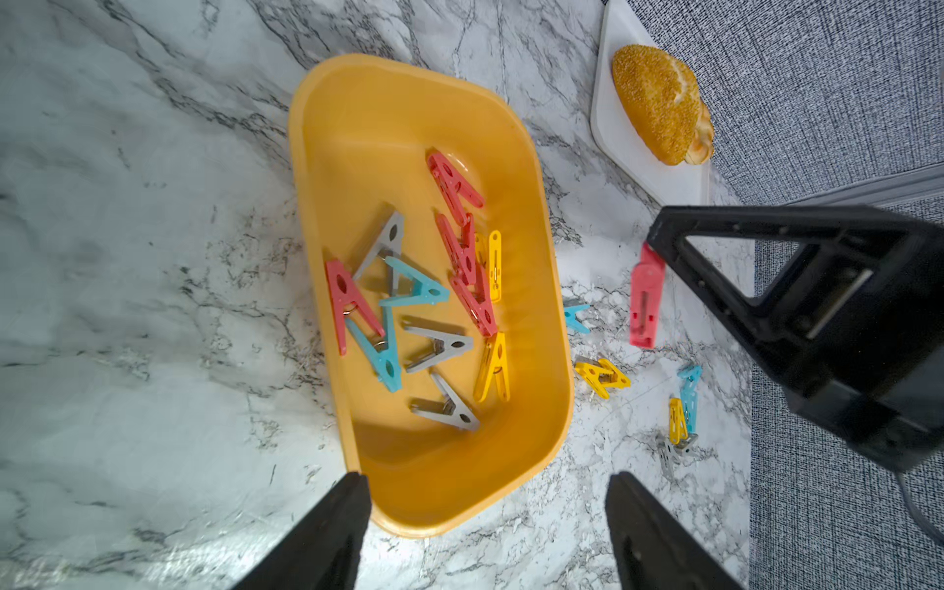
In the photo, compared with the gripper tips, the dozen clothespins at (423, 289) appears higher.
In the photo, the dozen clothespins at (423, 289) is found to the left of the gripper.
